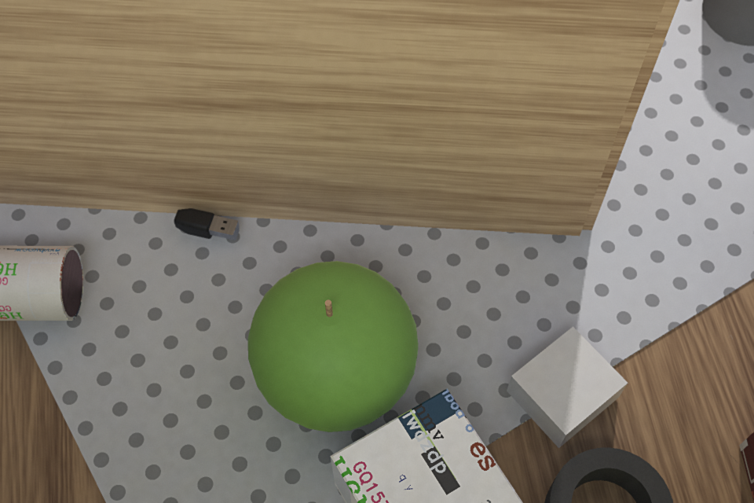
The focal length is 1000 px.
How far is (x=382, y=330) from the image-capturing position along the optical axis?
0.386m

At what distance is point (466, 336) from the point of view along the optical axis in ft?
1.470

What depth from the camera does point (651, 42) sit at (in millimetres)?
352

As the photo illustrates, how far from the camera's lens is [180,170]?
0.444 metres

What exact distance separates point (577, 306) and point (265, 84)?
176 millimetres

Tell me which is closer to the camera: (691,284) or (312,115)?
(312,115)

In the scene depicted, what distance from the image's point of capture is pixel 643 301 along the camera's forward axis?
17.93 inches

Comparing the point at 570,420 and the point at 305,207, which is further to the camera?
the point at 305,207

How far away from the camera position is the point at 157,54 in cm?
37.1

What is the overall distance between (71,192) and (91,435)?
0.115 meters

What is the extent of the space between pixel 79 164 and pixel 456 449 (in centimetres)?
20.8

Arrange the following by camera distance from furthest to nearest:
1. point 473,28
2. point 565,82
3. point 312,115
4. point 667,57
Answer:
point 667,57 → point 312,115 → point 565,82 → point 473,28

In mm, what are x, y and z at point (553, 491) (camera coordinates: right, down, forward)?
(70, 95, 398)

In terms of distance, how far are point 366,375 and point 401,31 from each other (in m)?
0.129

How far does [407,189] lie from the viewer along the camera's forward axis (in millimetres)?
445

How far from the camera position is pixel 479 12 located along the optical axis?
0.339 meters

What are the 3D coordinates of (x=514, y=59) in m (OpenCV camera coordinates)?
(0.049, -0.069, 0.360)

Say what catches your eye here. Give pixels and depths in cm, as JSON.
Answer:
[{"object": "block", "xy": [565, 387], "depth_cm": 41.7}]
